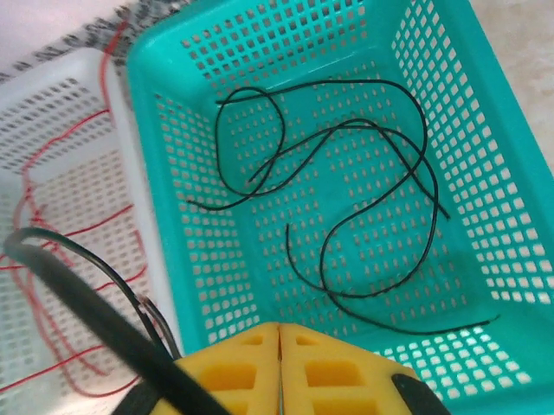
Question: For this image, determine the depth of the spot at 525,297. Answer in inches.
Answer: about 9.4 inches

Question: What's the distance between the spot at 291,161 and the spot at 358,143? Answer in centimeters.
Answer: about 6.9 centimeters

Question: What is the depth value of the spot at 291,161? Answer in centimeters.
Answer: about 35.0 centimeters

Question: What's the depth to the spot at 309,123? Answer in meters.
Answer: about 0.352 meters

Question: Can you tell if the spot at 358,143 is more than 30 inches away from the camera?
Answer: no

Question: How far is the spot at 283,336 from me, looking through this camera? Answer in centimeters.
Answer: about 8.0 centimeters

